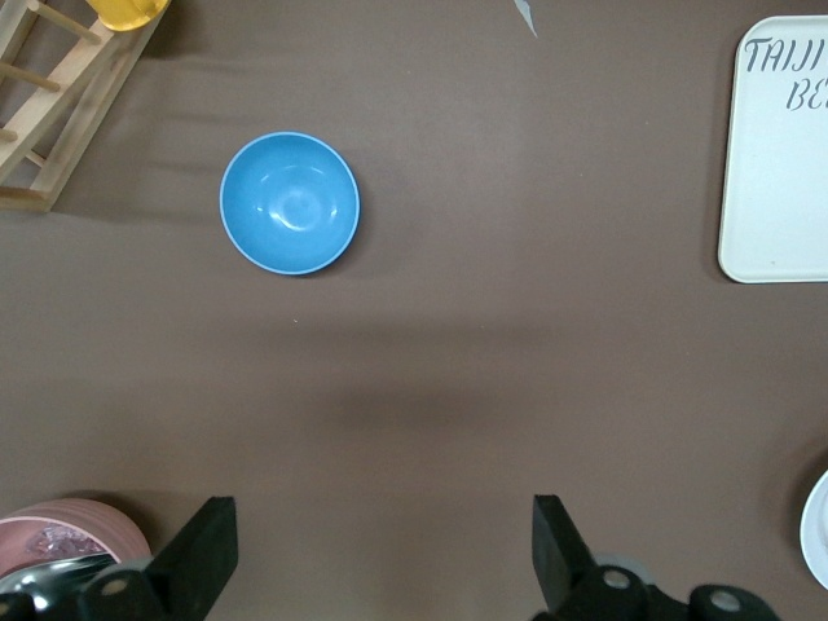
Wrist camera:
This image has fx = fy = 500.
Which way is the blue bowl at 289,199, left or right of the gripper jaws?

left

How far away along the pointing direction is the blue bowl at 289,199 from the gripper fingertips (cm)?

37.1 cm

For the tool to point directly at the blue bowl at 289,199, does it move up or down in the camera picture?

up

